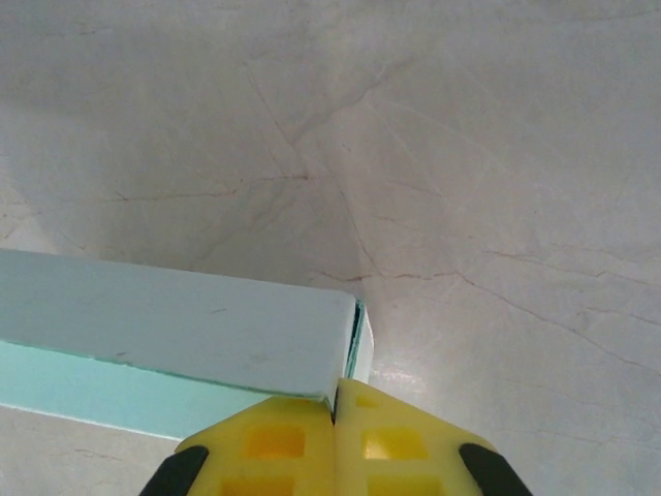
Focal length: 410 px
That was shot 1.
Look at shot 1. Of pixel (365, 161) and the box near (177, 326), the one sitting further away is pixel (365, 161).
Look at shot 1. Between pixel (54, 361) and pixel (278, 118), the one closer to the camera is pixel (54, 361).
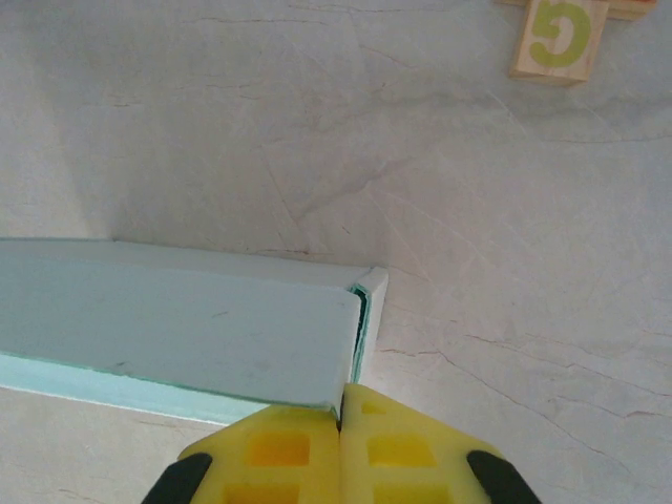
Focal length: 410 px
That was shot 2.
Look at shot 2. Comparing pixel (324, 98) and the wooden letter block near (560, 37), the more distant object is pixel (324, 98).
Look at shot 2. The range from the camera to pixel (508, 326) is 7.7 in.
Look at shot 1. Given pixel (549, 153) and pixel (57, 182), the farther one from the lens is pixel (57, 182).
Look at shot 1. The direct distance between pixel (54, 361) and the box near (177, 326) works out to 1.1 in.
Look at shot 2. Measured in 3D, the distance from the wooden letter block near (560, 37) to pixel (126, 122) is 8.3 in.
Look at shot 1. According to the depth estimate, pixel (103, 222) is 8.4 in from the camera.
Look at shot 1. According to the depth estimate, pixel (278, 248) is 7.9 in from the camera.
